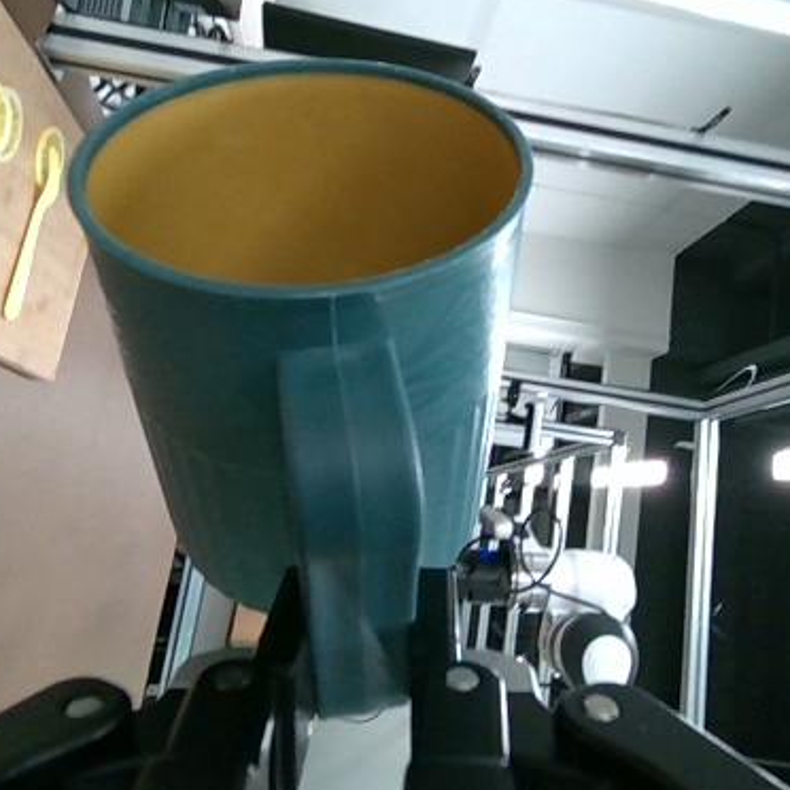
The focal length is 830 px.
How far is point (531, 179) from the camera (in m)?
0.14
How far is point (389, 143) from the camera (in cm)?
17.7
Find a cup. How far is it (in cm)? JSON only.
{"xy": [300, 224], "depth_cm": 18.6}
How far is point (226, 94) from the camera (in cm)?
16.6
